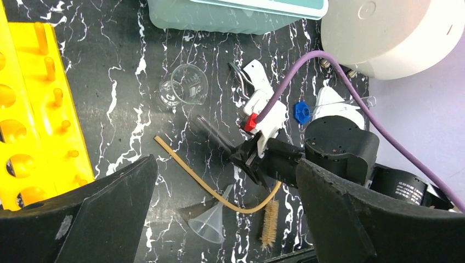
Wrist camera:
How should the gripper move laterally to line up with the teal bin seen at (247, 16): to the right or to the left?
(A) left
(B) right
B

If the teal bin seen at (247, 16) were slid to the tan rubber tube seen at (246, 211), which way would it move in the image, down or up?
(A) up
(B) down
B

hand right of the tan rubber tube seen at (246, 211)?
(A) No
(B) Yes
A

